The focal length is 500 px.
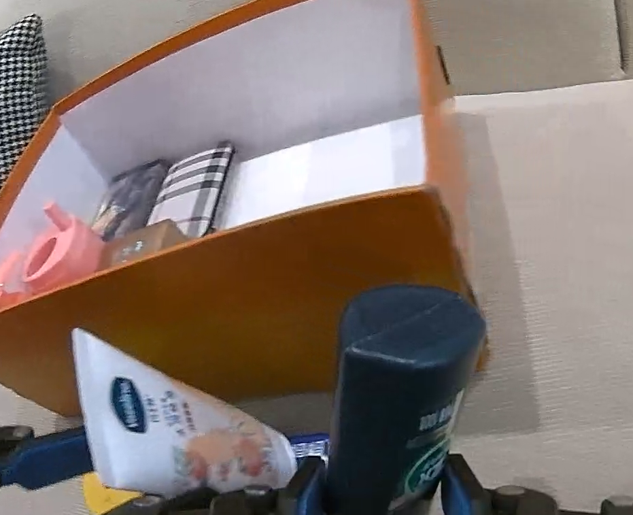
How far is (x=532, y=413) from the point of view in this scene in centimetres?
17.7

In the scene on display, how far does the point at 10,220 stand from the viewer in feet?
0.857

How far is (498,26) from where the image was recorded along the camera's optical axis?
0.328m

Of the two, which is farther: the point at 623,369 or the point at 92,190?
the point at 92,190

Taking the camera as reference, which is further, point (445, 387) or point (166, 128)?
point (166, 128)

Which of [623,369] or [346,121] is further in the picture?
[346,121]

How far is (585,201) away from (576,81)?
6.29 inches

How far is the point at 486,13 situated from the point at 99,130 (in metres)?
0.286

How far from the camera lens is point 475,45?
0.341m

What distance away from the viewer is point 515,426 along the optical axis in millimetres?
176

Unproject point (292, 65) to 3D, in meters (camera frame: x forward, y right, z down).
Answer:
(0.310, -0.018, -0.122)

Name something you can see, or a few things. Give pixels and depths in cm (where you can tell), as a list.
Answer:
- open orange box (257, 324)
- white lotion tube (176, 433)
- pink bottle (53, 252)
- upright dark blue bottle (400, 425): 8.5 cm
- plaid case (196, 188): 33.3 cm

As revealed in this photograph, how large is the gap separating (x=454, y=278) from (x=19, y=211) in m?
0.254

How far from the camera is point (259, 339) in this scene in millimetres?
184

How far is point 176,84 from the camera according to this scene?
1.068 feet

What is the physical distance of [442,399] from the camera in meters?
0.084

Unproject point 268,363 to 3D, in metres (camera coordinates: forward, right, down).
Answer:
(0.198, -0.019, 0.041)

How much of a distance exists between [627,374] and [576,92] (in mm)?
214
